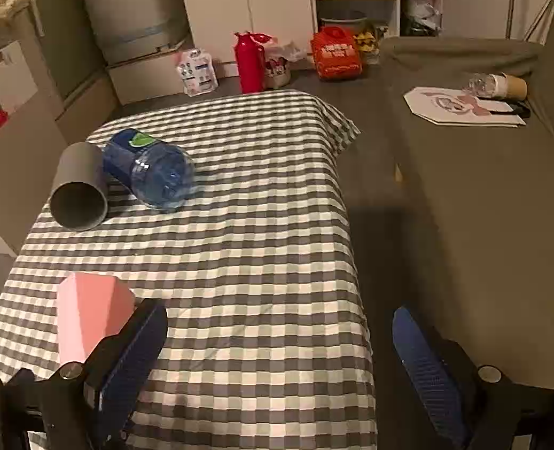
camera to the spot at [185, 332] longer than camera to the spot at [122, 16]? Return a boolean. False
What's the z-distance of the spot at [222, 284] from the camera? It's about 0.27m away.
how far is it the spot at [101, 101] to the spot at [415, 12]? Around 2.00m, point to point.
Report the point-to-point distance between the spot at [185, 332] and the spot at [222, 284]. 0.05m
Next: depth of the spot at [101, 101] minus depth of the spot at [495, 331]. It's 1.26m deeper.
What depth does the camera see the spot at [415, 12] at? Approximately 1.60m.
